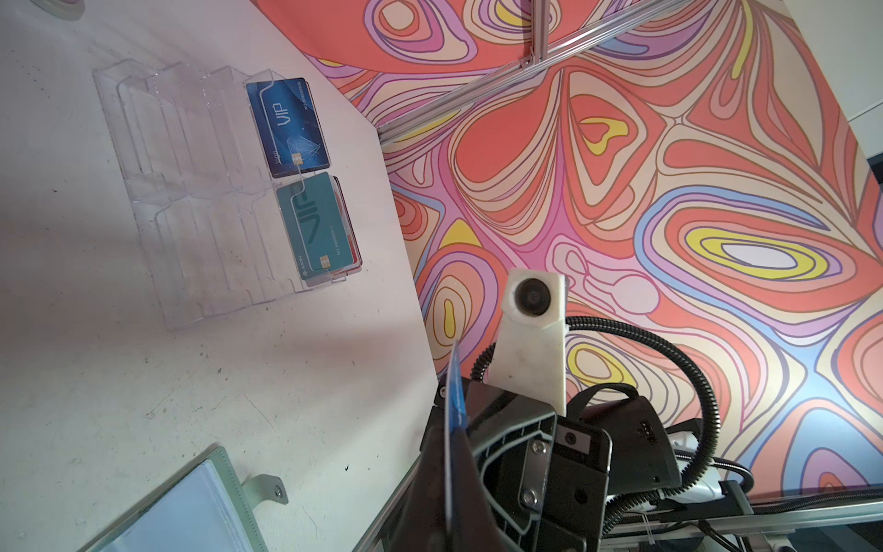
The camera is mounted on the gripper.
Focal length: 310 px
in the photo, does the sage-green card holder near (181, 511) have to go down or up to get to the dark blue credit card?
up
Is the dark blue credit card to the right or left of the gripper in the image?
left
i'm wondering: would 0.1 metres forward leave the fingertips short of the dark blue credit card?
Yes.
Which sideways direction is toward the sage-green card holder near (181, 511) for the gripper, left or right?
left
